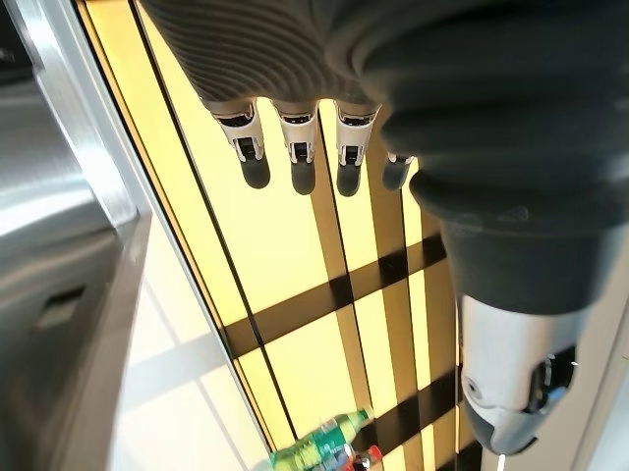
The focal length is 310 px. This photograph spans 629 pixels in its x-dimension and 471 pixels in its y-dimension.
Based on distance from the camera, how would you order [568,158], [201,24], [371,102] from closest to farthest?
1. [568,158]
2. [201,24]
3. [371,102]

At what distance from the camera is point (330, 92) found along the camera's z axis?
0.092 m

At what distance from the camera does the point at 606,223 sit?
5.2 centimetres

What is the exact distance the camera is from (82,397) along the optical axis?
137mm

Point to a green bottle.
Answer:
[320,452]

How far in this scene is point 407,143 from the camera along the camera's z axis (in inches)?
2.49

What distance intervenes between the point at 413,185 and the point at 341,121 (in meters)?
0.088

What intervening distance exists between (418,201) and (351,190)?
13.7 centimetres

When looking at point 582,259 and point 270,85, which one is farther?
point 270,85

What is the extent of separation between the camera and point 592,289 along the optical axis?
56 millimetres

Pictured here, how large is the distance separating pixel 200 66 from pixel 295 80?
25mm

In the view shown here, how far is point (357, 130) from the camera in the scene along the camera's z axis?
14.7cm

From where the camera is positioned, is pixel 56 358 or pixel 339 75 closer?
pixel 339 75

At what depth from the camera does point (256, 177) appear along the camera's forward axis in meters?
0.162

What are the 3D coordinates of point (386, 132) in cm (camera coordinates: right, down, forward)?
(1.4, -2.6, 6.6)

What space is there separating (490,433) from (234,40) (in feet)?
0.377

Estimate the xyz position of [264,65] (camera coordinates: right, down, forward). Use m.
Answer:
(-0.014, -0.049, 0.080)

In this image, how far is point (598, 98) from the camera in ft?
0.151
